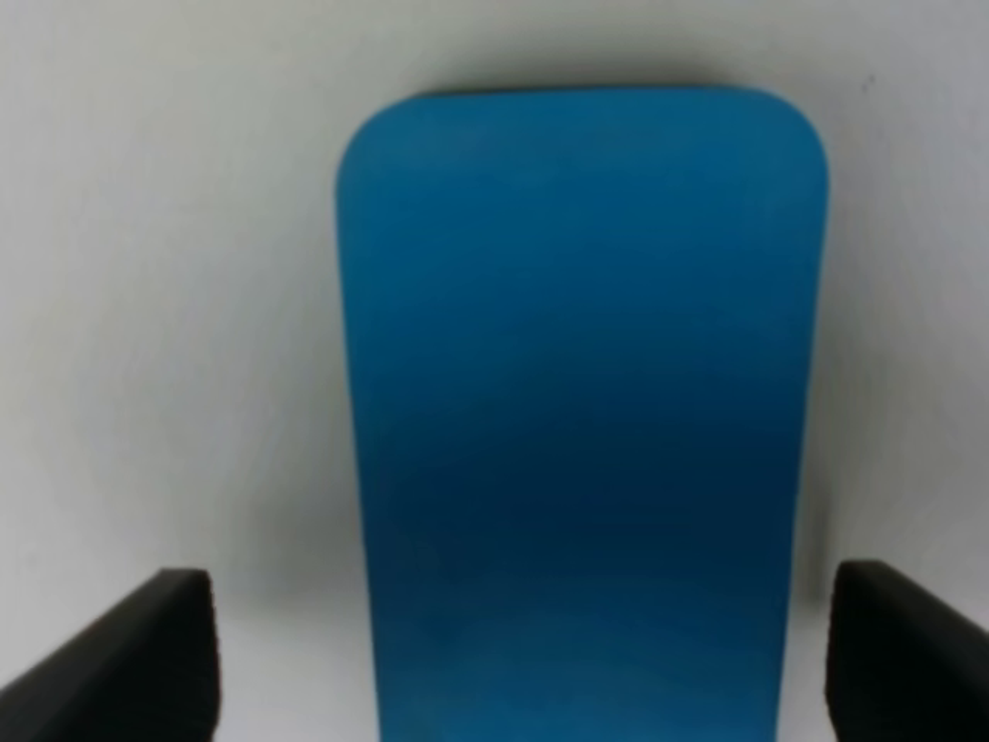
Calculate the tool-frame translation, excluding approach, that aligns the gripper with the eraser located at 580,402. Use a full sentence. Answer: Aligning the claw with the eraser located at 580,402 in the gripper frame takes 0.2 in to the right and 1.3 in up.
